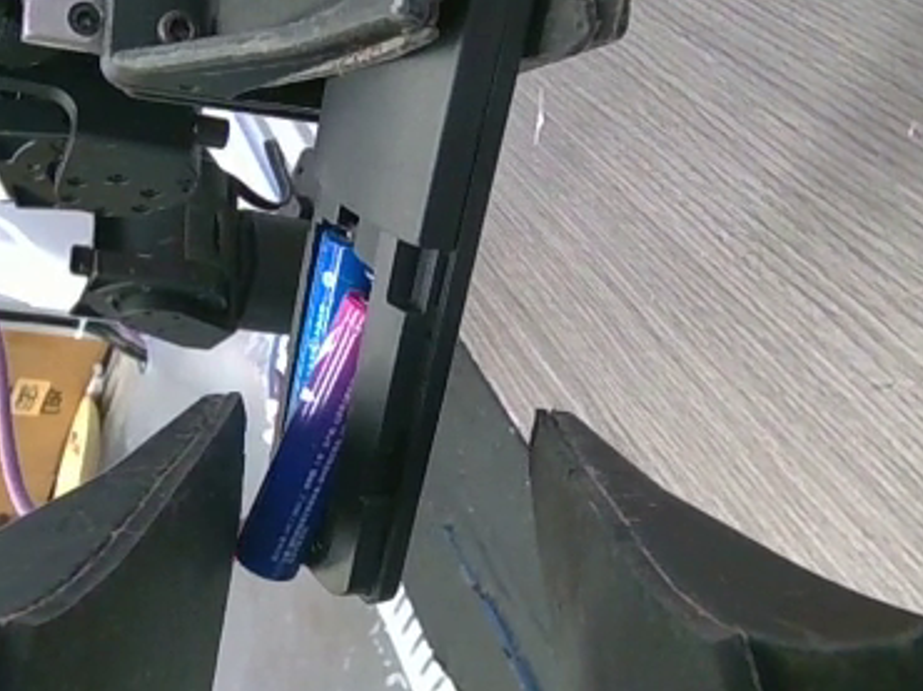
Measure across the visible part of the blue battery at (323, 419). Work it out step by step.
True size ~ 4.1 cm
Endpoints: (262, 574), (366, 312)
Apparent size = sqrt((366 - 262)**2 + (574 - 312)**2) = 282 px
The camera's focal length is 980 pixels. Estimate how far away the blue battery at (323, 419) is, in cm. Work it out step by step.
Distance = focal length * true size / apparent size = 980 * 4.1 / 282 = 14.2 cm
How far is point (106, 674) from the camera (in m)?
0.079
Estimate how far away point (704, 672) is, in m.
0.063
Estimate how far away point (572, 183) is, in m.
0.385
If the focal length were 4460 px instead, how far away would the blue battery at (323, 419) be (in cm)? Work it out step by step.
Distance = focal length * true size / apparent size = 4460 * 4.1 / 282 = 64.8 cm
